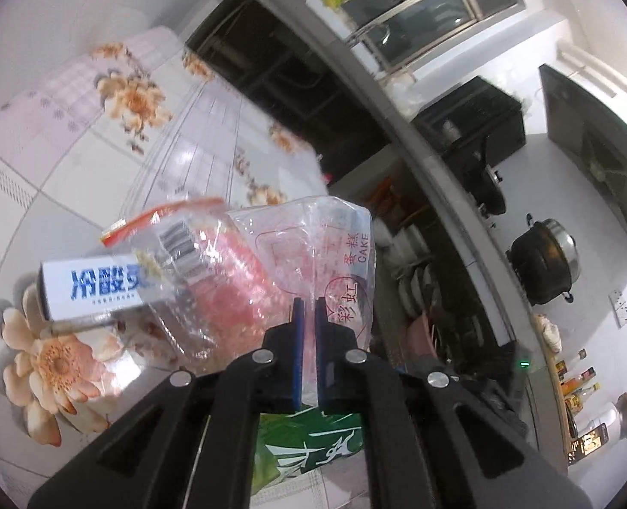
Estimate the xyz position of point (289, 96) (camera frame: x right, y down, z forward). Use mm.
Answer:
(-127, -851, 1230)

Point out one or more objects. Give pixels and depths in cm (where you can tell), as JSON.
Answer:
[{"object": "clear plastic cake wrapper", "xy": [292, 268]}, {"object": "flowered tablecloth", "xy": [94, 148], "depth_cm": 17.4}, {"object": "black pot", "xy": [545, 264]}, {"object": "green bottle", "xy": [309, 444], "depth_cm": 14.8}, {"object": "wok", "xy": [491, 187], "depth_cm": 86.2}]

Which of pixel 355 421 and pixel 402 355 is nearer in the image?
pixel 355 421

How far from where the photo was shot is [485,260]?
62.2 centimetres

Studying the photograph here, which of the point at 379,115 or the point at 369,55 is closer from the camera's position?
the point at 379,115

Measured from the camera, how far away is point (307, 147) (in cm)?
70.6

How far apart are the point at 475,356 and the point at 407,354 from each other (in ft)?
1.330

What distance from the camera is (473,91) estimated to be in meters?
1.101

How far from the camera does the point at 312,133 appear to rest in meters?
1.443

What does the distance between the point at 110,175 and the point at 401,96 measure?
1.383 meters

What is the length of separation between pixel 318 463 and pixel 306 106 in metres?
1.498

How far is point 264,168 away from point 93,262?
1.195 ft

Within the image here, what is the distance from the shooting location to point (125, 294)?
0.123 meters

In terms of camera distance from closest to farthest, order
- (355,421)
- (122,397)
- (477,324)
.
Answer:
(122,397)
(355,421)
(477,324)

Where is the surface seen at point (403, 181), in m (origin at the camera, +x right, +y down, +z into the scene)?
(0.419, -0.334, 1.141)

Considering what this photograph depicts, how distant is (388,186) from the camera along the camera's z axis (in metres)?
1.107

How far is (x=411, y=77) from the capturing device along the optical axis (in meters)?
1.302

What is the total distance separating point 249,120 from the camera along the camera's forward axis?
49.6 cm
